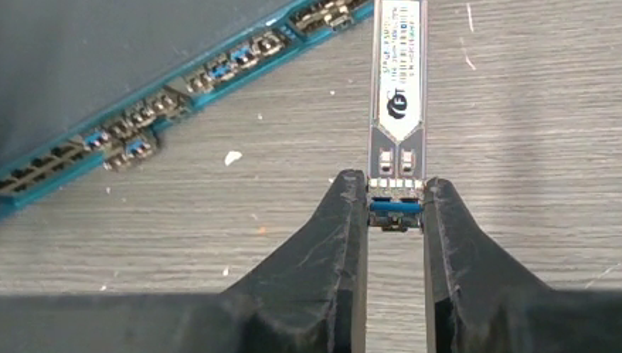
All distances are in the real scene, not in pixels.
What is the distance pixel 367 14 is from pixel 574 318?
31.8cm

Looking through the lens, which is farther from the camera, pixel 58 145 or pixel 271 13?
pixel 58 145

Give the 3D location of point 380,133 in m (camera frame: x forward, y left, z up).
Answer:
(0.141, -0.016, 0.010)

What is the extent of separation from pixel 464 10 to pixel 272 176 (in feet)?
0.452

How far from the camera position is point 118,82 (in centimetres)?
34.3

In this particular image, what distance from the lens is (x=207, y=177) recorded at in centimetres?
36.1

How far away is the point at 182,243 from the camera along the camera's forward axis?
0.361 metres

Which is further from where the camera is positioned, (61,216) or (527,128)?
(61,216)

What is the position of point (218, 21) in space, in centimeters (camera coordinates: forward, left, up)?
(32.5, 4.7, 8.1)

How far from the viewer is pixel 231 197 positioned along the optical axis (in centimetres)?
35.3

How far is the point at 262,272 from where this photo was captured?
0.093 m

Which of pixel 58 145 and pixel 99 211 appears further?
pixel 99 211

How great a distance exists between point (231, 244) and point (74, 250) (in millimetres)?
103

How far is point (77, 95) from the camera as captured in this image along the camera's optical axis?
1.154 feet

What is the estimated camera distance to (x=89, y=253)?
0.384m

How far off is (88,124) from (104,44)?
0.146ft

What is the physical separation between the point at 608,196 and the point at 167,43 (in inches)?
9.33

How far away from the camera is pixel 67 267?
38.9 cm

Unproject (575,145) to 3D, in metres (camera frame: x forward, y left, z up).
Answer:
(0.282, -0.129, 0.015)

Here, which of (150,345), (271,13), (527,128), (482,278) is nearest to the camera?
(150,345)

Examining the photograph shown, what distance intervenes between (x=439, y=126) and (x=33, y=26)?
241 mm

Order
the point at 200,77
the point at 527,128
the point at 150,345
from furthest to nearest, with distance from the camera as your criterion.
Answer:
1. the point at 200,77
2. the point at 527,128
3. the point at 150,345

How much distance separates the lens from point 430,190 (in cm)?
13.1
